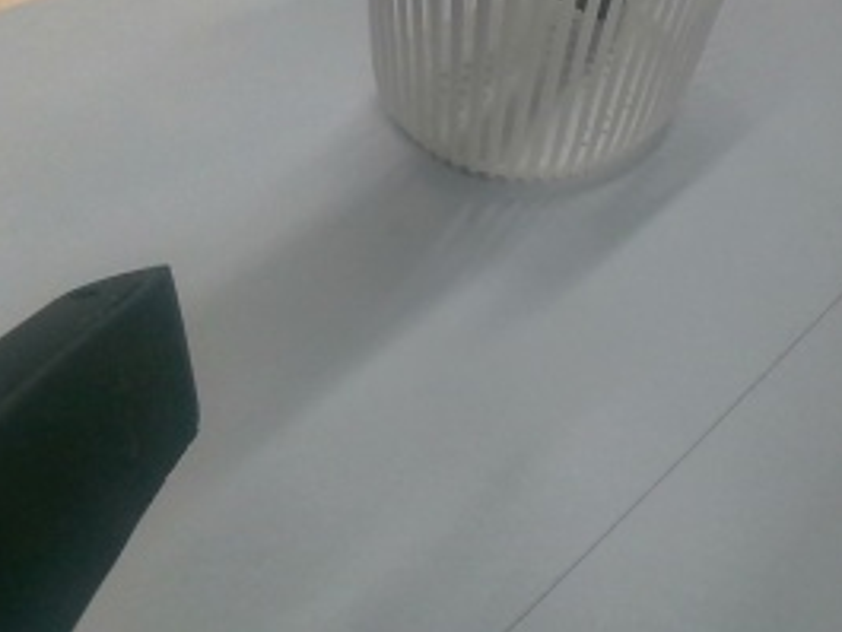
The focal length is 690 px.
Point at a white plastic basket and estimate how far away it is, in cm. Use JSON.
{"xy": [535, 65], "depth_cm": 19.9}
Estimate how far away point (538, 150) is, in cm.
23.2
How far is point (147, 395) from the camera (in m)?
0.078
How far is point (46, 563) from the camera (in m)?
0.063
